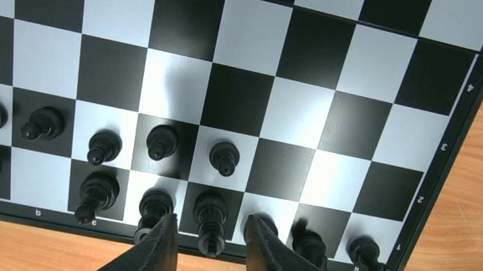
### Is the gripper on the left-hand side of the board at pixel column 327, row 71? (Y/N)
Y

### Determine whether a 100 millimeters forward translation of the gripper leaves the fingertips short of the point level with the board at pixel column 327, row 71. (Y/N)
N

